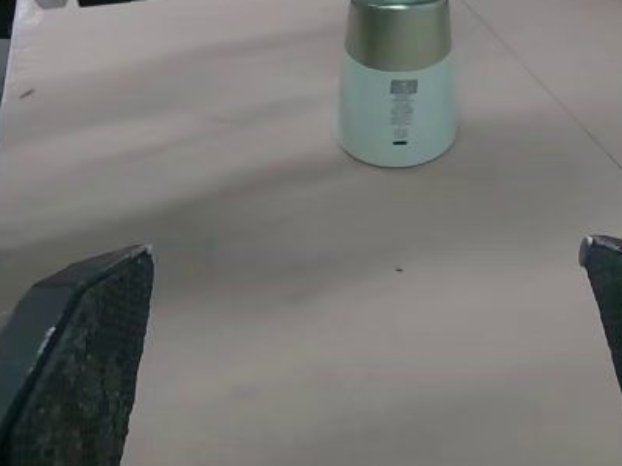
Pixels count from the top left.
(1) Give me the range from the camera to the spot at pixel (429, 398). Measure in cm. Answer in a sentence.
Solution: In camera coordinates, the spot at pixel (429, 398) has a depth of 27.3cm.
(2) Give me the range from the camera to the spot at pixel (420, 125). Measure in cm. Answer in a sentence.
Solution: In camera coordinates, the spot at pixel (420, 125) has a depth of 35.6cm.
(3) Give me the range from the camera to the spot at pixel (393, 98). Measure in cm. Answer in a sentence.
Solution: In camera coordinates, the spot at pixel (393, 98) has a depth of 34.5cm.
